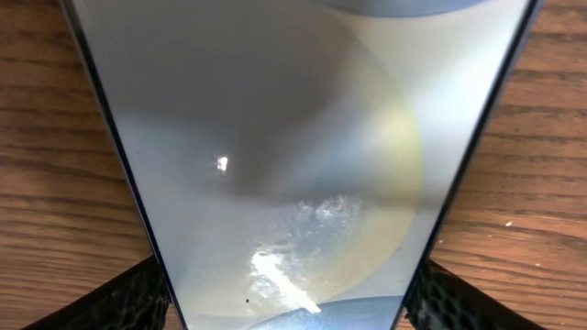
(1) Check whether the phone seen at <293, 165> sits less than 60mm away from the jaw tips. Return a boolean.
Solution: True
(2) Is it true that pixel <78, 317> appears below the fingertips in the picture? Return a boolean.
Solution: True
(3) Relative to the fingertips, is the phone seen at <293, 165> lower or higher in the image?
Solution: Higher
